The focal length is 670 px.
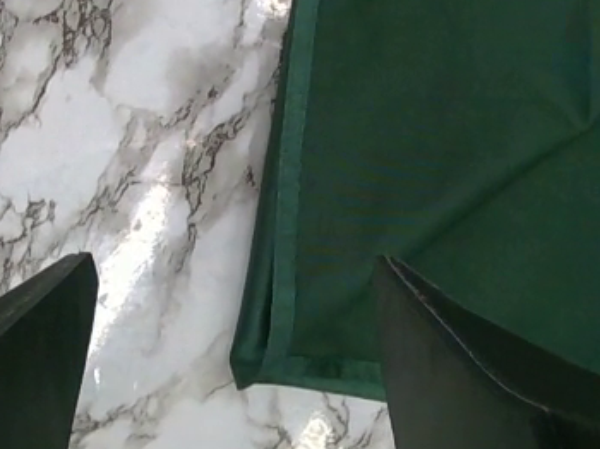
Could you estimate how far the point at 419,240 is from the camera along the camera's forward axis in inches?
10.60

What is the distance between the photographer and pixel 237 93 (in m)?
0.261

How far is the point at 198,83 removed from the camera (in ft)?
0.852

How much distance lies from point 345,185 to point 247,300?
60 millimetres

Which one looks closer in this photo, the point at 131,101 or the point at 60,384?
the point at 60,384

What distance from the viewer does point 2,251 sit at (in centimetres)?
26.4

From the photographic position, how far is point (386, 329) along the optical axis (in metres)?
0.135

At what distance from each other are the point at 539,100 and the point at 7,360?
0.227 metres

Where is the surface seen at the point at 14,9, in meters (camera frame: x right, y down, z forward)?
(-0.112, -0.084, 0.250)

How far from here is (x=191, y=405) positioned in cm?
27.8

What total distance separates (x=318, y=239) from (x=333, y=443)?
8.7 centimetres

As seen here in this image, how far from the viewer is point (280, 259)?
0.863 feet

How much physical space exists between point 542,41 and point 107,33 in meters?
0.170

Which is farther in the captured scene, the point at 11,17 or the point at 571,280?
the point at 571,280

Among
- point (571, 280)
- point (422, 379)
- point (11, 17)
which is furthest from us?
point (571, 280)

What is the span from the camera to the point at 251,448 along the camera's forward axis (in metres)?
0.283

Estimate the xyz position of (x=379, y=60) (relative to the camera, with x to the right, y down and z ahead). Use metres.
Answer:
(0.030, -0.063, 0.259)

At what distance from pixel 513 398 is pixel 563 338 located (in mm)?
224

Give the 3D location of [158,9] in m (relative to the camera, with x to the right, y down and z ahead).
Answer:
(-0.055, -0.084, 0.254)

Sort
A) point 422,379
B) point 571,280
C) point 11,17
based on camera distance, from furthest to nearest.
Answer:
1. point 571,280
2. point 11,17
3. point 422,379

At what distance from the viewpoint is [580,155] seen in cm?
27.0

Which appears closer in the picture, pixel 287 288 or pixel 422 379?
pixel 422 379

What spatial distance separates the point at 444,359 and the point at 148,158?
192 mm
